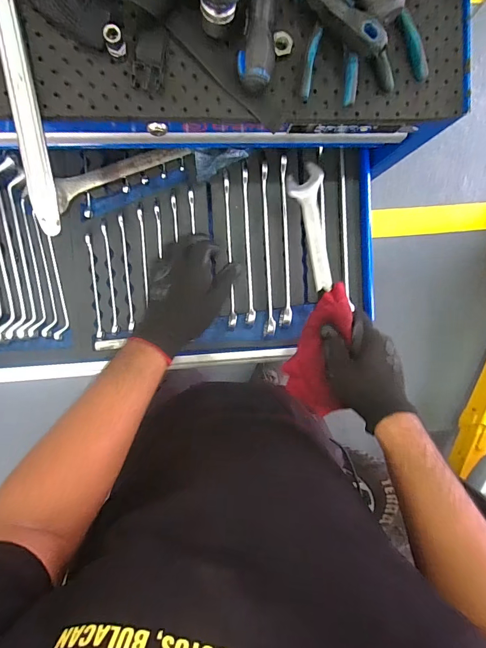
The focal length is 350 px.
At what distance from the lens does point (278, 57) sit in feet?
1.183

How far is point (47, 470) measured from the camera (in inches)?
12.31

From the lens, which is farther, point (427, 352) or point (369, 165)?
point (427, 352)

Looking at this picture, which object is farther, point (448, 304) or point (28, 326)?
point (448, 304)

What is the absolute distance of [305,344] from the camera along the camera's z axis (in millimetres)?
447

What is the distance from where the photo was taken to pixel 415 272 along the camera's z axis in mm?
1411

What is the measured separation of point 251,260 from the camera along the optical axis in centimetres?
53.0

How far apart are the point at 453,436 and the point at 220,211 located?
138.2cm

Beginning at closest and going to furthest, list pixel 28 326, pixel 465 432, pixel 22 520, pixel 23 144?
pixel 22 520 → pixel 23 144 → pixel 28 326 → pixel 465 432

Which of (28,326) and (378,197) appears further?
(378,197)

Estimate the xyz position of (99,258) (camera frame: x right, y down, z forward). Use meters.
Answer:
(-0.205, -0.094, 0.508)

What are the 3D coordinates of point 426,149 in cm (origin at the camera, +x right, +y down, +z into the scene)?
(69.1, -65.4, 132.9)

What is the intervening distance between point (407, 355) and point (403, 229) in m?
0.502

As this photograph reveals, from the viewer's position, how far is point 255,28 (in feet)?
1.090

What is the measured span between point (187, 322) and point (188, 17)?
309mm

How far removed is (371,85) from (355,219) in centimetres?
19.5

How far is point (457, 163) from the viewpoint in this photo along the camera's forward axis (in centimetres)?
135.6

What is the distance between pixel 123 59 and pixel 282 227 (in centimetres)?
27.9

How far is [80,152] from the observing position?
50.2 centimetres

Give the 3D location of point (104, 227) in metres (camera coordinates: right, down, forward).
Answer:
(-0.198, -0.138, 0.505)

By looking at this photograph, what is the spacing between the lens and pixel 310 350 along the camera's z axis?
1.447ft

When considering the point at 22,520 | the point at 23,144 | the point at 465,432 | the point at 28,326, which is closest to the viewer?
the point at 22,520

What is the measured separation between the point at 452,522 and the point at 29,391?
1650 mm
